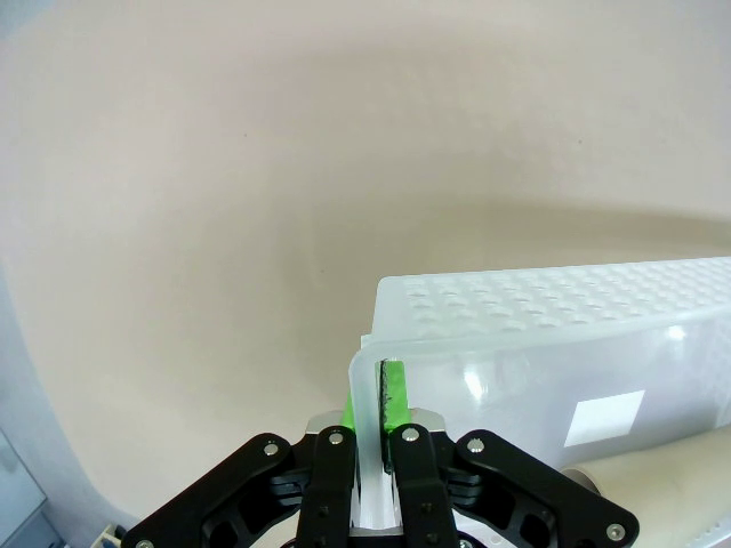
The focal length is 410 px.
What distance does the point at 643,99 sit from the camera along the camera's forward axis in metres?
0.170

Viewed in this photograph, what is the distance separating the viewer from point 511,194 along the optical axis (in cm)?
20.5

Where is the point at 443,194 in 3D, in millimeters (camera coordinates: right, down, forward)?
(42, -45, 213)

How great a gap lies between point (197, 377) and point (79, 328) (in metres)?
0.138

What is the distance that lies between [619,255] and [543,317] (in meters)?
0.123

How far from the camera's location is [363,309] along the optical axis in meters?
0.247

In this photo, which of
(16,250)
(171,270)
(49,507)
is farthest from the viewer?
(49,507)

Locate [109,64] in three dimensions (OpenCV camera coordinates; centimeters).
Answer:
(-18.0, -15.2, 22.4)

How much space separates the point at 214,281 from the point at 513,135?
0.204m

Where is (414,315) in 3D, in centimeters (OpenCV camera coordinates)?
(1.5, 1.1, 12.7)

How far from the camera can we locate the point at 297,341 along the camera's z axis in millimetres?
265

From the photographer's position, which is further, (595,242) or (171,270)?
(171,270)

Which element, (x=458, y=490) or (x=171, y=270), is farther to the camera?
(x=171, y=270)

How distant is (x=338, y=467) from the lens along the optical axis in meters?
0.093

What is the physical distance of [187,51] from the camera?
21.2cm

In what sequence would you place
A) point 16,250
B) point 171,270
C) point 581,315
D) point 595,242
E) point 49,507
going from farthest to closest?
point 49,507 > point 16,250 > point 171,270 > point 595,242 > point 581,315

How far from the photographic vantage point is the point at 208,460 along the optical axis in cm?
33.6

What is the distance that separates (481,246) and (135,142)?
0.762 feet

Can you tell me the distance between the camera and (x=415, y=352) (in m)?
0.112

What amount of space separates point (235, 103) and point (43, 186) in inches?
8.23

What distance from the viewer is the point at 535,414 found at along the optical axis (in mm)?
207

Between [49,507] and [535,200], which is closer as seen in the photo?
[535,200]

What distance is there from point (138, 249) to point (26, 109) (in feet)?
0.607
